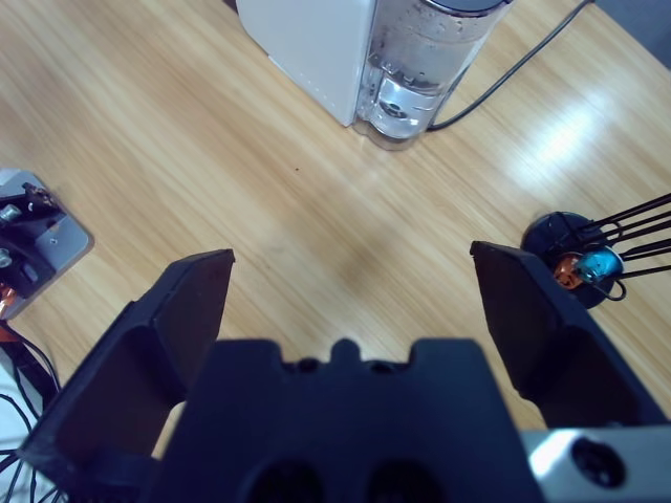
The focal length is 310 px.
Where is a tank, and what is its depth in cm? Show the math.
Pixel: (419, 63)
Edges: (373, 18), (460, 77)
Size in the image = sqrt((460 - 373)**2 + (77 - 18)**2) = 105 px
Real size ~ 8.5 cm
Distance = focal length * real size / size in the image = 310 * 8.5 / 105 = 25.1 cm
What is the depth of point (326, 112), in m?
0.353
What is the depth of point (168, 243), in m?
0.309
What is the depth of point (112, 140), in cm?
32.2
